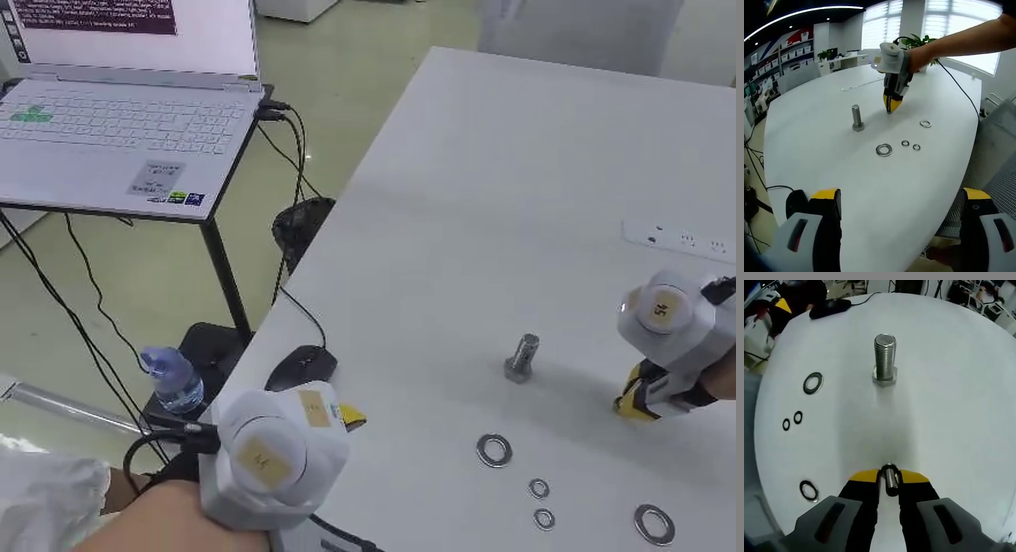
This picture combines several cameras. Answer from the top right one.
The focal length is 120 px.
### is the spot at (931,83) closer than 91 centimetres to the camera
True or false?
true

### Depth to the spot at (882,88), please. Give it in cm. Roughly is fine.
55 centimetres

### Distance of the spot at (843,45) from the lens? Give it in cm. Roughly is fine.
352 centimetres

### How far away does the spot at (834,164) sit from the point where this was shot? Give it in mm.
231 millimetres

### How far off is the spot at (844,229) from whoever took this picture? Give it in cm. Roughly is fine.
14 centimetres

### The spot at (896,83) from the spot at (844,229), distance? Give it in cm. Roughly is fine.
36 centimetres

